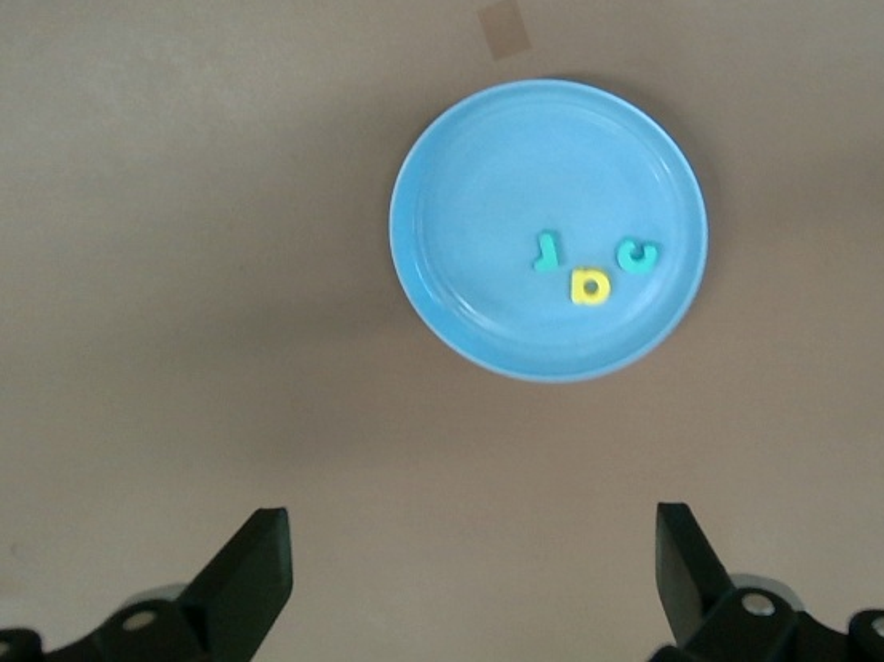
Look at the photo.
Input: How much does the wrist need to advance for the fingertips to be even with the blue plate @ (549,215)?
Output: 24.3 centimeters
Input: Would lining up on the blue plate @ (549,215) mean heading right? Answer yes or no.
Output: yes
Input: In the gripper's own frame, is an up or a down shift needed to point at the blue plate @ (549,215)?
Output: up
